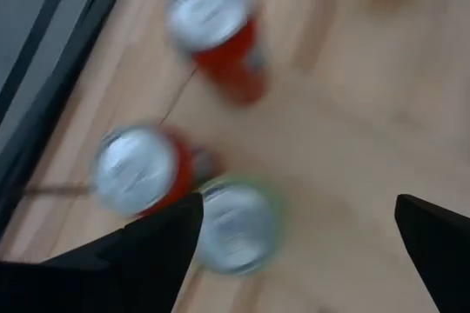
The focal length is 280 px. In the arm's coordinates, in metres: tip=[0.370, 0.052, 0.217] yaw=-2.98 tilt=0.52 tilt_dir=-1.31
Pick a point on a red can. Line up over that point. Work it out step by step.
Red can: pixel (211, 25)
Spot straight below the gripper: (298, 207)
Offset right in the image ≈ -0.054 m
Offset up in the image ≈ 0.112 m
Image right, in the arm's axes = (cos(yaw), sin(yaw)) = (cos(-2.98), sin(-2.98)) = (-0.987, -0.161)
Image up, in the arm's axes = (-sin(yaw), cos(yaw)) = (0.161, -0.987)
Move = offset right · image right + offset up · image up = -0.054 · (-0.987, -0.161) + 0.112 · (0.161, -0.987) = (0.071, -0.102) m
New position = tip + move = (0.370, 0.052) + (0.071, -0.102) = (0.441, -0.050) m
Distance to move = √(0.071² + (-0.102)²) = 0.124 m
Lined up before moving (within 0.02 m)? 0.124 ≥ 0.02, so no
